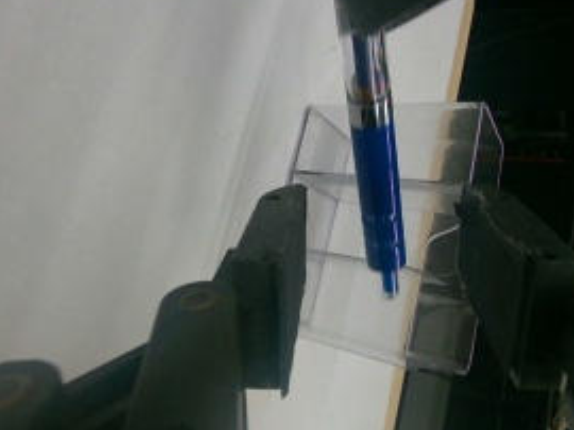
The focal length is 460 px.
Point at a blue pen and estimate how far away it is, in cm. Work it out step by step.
Pixel: (368, 94)
Edges: (353, 150), (395, 145)
Size in the image = sqrt((395 - 353)^2 + (150 - 145)^2) = 42 px
Physical size ≈ 1.1 cm
Depth = focal length * physical size / size in the image = 460 * 1.1 / 42 = 12.0 cm
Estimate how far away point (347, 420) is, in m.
0.344
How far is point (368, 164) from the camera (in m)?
0.118
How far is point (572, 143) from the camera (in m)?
1.220
